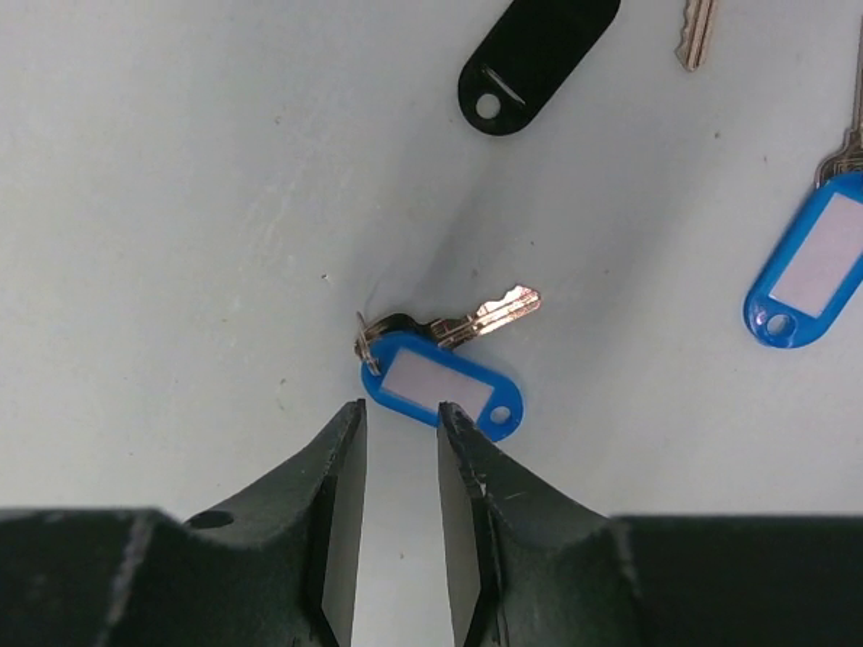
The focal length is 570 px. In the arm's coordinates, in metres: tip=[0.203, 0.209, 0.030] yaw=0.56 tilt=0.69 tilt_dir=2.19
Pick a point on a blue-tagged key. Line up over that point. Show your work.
Blue-tagged key: pixel (812, 272)
Where the gripper would land: (404, 399)
Gap right in the image ≈ 0.109 m
Gap up in the image ≈ 0.035 m
Image right, in the arm's axes = (cos(yaw), sin(yaw)) = (cos(0.56), sin(0.56)) = (0.847, 0.531)
Image up, in the arm's axes = (-sin(yaw), cos(yaw)) = (-0.531, 0.847)
Move = gap right × image right + gap up × image up = 0.109 × (0.847, 0.531) + 0.035 × (-0.531, 0.847) = (0.074, 0.088) m
Target = tip + move = (0.203, 0.209) + (0.074, 0.088) = (0.277, 0.297) m
Length of the move = √(0.074² + 0.088²) = 0.115 m
Already lined up (within 0.02 m)? 0.115 ≥ 0.02, so no
